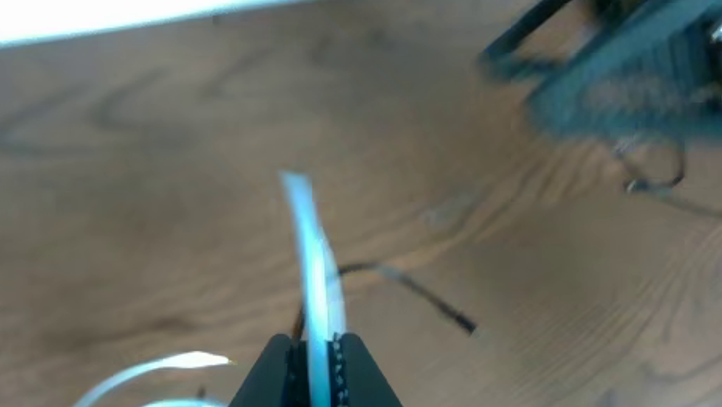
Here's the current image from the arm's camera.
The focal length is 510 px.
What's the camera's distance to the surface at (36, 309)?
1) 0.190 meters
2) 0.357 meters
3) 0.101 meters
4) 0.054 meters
2
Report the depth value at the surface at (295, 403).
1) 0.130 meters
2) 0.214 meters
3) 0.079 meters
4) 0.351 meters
3
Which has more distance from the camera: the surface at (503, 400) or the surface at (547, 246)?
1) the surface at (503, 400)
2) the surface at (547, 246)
2
